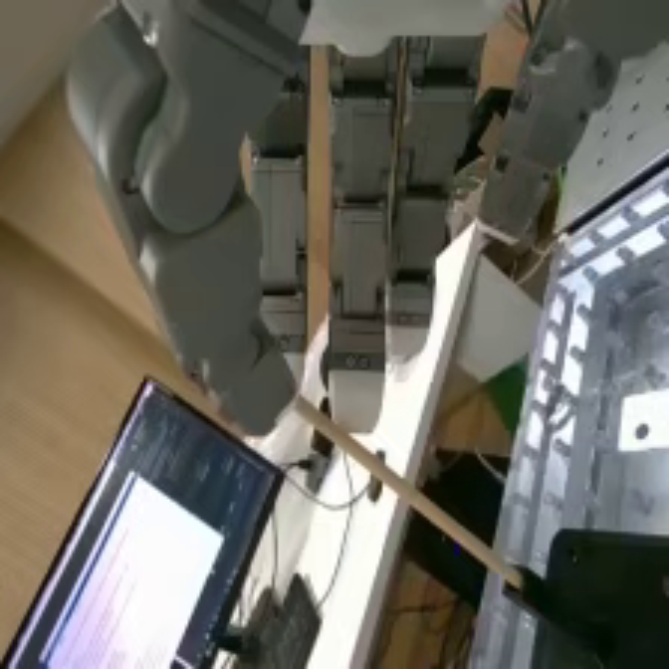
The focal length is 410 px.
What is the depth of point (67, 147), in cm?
246.2
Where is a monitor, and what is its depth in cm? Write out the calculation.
Pixel: (150, 568)
Edges: (76, 522), (233, 601)
Apparent size = sqrt((233 - 76)**2 + (601 - 522)**2) = 176 px
Physical size ~ 32.1 cm
Distance from the camera = focal length * physical size / apparent size = 410 * 32.1 / 176 = 74.8 cm
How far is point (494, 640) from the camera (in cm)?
22.4
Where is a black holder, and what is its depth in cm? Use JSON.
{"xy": [601, 601], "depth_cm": 17.1}
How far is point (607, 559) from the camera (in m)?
0.176
